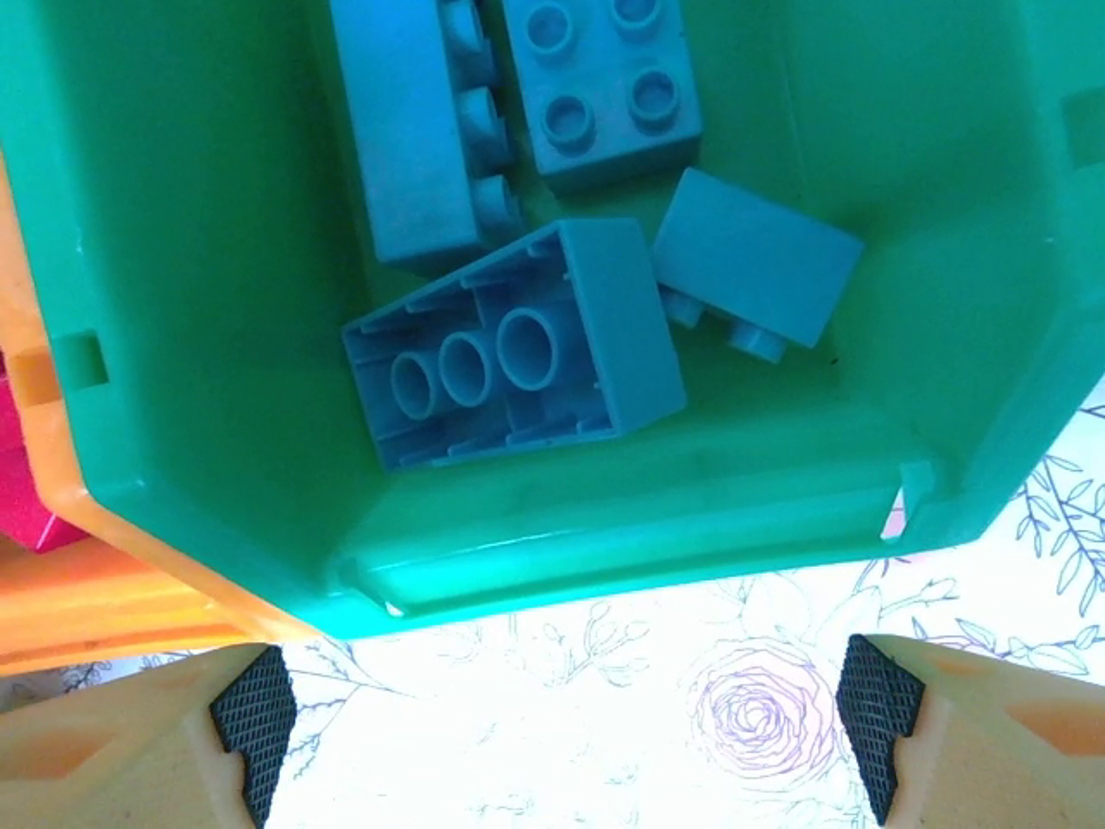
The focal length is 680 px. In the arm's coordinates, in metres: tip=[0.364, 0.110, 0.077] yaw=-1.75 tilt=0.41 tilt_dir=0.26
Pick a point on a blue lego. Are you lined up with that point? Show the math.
Blue lego: at (539, 346)
Where the gripper would land: (589, 610)
Error right in the image ~ -0.007 m
Error up in the image ~ 0.044 m
Image right, in the arm's axes = (cos(yaw), sin(yaw)) = (cos(-1.75), sin(-1.75)) = (-0.178, -0.984)
Image up, in the arm's axes = (-sin(yaw), cos(yaw)) = (0.984, -0.178)
Move = error right * image right + error up * image up = -0.007 * (-0.178, -0.984) + 0.044 * (0.984, -0.178) = (0.045, -0.001) m
Goal = tip + move = (0.364, 0.110) + (0.045, -0.001) = (0.409, 0.109) m
Length of the move = sqrt(0.045**2 + (-0.001)**2) = 0.045 m
Lined up (within 0.02 m)? 0.045 >= 0.02, so no
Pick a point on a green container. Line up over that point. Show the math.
Green container: at (182, 168)
Where the gripper would land: (589, 610)
Error right in the image ~ -0.056 m
Error up in the image ~ 0.071 m
Image right, in the arm's axes = (cos(yaw), sin(yaw)) = (cos(-1.75), sin(-1.75)) = (-0.178, -0.984)
Image up, in the arm's axes = (-sin(yaw), cos(yaw)) = (0.984, -0.178)
Move = error right * image right + error up * image up = -0.056 * (-0.178, -0.984) + 0.071 * (0.984, -0.178) = (0.080, 0.042) m
Goal = tip + move = (0.364, 0.110) + (0.080, 0.042) = (0.444, 0.152) m
Length of the move = sqrt(0.080**2 + 0.042**2) = 0.090 m
Lined up before moving (within 0.02 m)? 0.090 >= 0.02, so no
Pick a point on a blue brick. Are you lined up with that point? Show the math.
Blue brick: at (420, 73)
Where the gripper would land: (589, 610)
Error right in the image ~ -0.029 m
Error up in the image ~ 0.093 m
Image right, in the arm's axes = (cos(yaw), sin(yaw)) = (cos(-1.75), sin(-1.75)) = (-0.178, -0.984)
Image up, in the arm's axes = (-sin(yaw), cos(yaw)) = (0.984, -0.178)
Move = error right * image right + error up * image up = -0.029 * (-0.178, -0.984) + 0.093 * (0.984, -0.178) = (0.097, 0.012) m
Goal = tip + move = (0.364, 0.110) + (0.097, 0.012) = (0.461, 0.122) m
Length of the move = sqrt(0.097**2 + 0.012**2) = 0.098 m
Lined up (within 0.02 m)? 0.098 >= 0.02, so no
